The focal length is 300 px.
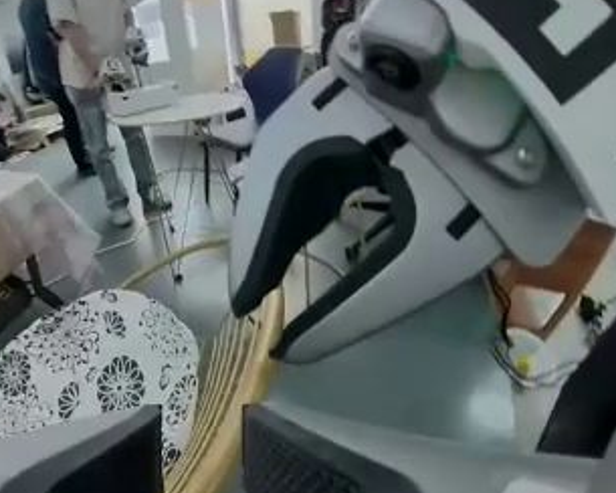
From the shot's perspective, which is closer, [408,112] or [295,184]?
[408,112]

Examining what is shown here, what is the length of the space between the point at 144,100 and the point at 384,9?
3.712 feet

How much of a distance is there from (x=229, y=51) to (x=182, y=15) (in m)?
0.954

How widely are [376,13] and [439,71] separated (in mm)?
24

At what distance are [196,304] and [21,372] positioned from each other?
793 millimetres

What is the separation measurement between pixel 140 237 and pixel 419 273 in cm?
161.2

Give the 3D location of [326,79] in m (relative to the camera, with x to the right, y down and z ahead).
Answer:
(0.010, -0.067, 0.120)

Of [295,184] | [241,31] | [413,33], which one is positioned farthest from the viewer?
[241,31]

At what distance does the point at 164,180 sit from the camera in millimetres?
1988

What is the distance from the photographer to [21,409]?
0.977ft

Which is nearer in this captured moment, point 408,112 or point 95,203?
point 408,112

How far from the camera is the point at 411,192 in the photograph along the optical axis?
0.115 meters

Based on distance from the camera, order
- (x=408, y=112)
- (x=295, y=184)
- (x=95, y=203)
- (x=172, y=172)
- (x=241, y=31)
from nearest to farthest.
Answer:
(x=408, y=112) < (x=295, y=184) < (x=95, y=203) < (x=172, y=172) < (x=241, y=31)

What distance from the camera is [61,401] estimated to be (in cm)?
33.3

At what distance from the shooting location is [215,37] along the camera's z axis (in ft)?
8.991

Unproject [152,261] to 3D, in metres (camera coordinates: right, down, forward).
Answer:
(-0.721, 0.070, 1.301)

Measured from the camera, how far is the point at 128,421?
0.075m

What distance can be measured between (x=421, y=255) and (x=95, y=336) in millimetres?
524

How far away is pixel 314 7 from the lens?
9.224 feet

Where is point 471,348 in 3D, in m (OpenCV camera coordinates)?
(0.635, 0.371, 1.144)

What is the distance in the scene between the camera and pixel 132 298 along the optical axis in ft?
1.519

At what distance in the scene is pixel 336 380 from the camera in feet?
3.163

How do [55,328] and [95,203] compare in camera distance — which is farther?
[95,203]
